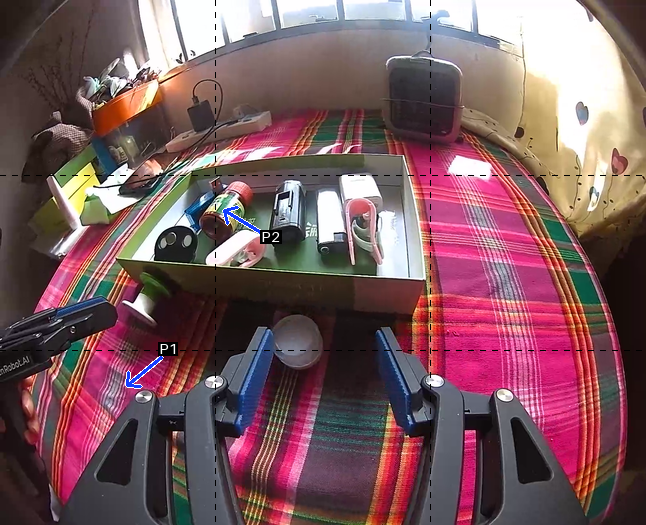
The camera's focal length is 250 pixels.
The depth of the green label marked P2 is 7.6 inches.
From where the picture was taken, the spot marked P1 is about 5.1 inches away.
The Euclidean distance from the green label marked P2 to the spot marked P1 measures 6.5 inches.
